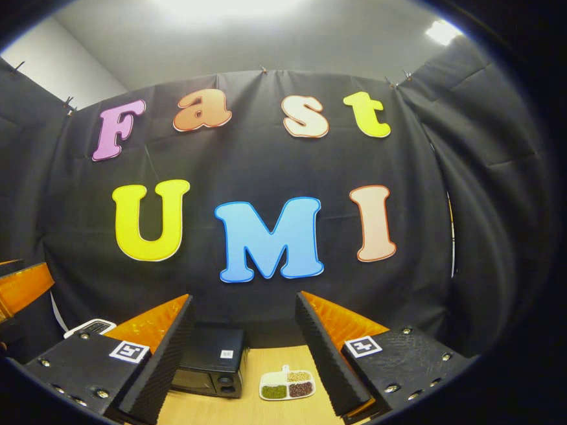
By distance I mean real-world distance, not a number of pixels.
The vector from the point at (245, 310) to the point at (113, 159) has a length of 83.2 cm.
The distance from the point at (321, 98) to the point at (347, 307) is 99.6 cm.
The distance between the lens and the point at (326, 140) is 77.7 cm.
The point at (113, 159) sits 58.8 cm from the camera.
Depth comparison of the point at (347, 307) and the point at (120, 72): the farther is the point at (120, 72).
